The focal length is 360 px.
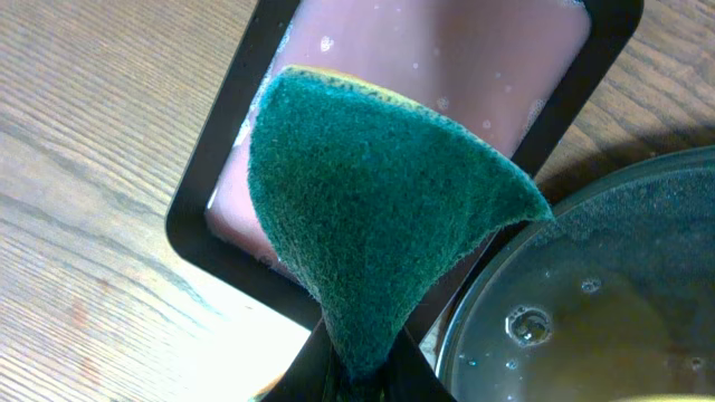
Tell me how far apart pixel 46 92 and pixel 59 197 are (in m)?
0.08

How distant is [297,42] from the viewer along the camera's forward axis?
241 millimetres

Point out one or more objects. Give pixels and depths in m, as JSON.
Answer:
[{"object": "green sponge", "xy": [369, 201], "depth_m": 0.067}]

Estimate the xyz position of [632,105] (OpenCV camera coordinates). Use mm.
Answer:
(174, -62, 229)

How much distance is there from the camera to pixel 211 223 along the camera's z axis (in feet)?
0.90

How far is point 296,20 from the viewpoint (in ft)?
0.78

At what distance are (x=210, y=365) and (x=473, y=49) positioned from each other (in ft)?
1.05

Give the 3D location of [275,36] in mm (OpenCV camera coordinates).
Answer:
(-55, -107, 233)

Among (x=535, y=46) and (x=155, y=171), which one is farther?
(x=155, y=171)

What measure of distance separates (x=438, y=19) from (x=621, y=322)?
0.24 m

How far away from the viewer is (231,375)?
30.7 centimetres

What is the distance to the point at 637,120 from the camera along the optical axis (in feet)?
0.76

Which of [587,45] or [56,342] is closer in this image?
[587,45]

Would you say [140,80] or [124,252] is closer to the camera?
[140,80]

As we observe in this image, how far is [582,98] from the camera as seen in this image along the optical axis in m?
0.20

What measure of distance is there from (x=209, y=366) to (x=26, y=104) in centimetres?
25.3

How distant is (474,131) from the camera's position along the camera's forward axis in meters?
0.24

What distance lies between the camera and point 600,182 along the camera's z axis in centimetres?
22.4
